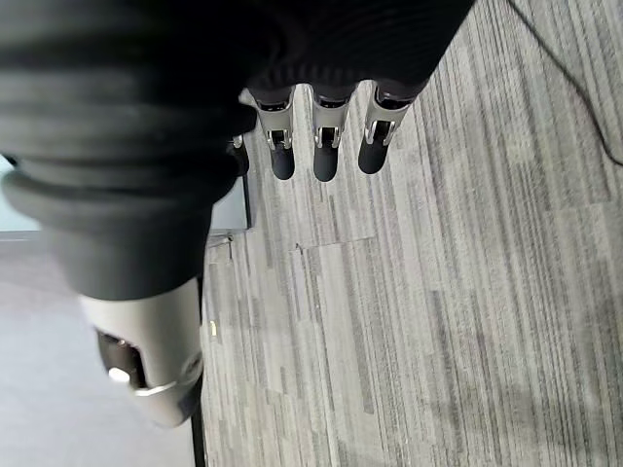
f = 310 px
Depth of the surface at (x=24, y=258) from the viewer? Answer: 1.009 meters
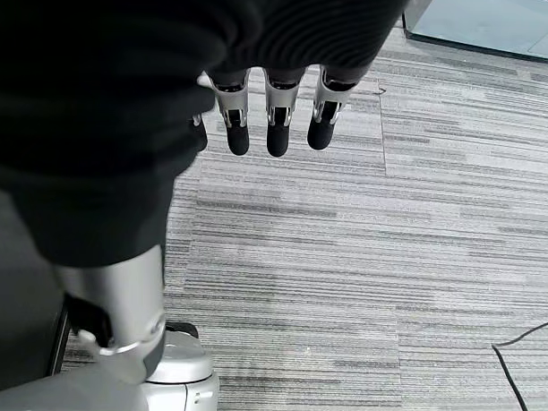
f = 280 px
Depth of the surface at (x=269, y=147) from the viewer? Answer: 0.205 meters
